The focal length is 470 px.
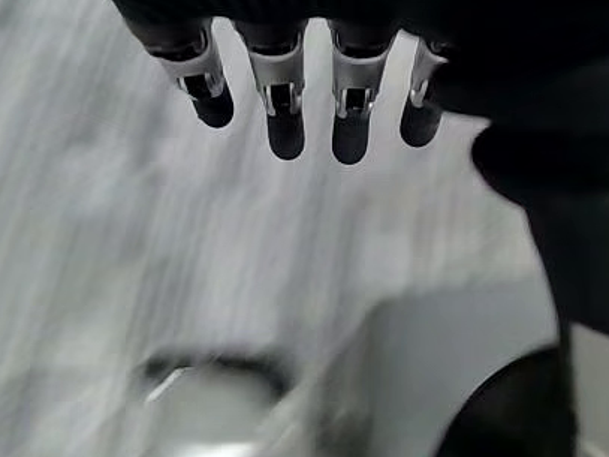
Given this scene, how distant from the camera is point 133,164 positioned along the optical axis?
0.61 meters

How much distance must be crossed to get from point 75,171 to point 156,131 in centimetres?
10.9

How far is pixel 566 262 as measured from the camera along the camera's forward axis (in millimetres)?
83

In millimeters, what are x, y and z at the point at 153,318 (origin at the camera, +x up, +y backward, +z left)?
(-109, -585, 183)

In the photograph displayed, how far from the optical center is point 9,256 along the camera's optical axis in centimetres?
55.8

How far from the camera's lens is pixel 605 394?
125 millimetres

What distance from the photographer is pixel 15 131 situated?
0.58m

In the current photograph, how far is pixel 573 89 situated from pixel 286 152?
0.464 ft

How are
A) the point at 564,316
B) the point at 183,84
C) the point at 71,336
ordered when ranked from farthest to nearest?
the point at 71,336, the point at 183,84, the point at 564,316

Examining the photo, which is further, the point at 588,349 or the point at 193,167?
the point at 193,167

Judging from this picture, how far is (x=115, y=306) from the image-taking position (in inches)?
22.72

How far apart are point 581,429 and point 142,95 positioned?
0.62 metres

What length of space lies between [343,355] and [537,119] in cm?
59.5

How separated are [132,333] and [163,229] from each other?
0.425 ft

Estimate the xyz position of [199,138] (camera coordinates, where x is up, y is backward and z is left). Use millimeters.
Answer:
(122, -634, 140)

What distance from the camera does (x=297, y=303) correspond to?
0.63m

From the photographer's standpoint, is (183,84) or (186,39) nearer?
(186,39)

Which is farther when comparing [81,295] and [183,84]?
[81,295]

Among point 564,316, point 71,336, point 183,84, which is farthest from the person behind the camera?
point 71,336

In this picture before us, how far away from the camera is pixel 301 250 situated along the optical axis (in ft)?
2.11

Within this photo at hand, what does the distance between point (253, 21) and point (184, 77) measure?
0.05m

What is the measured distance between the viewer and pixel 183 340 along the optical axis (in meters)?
0.59

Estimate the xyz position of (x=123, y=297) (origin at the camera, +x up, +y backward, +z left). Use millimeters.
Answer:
(-82, -581, 217)
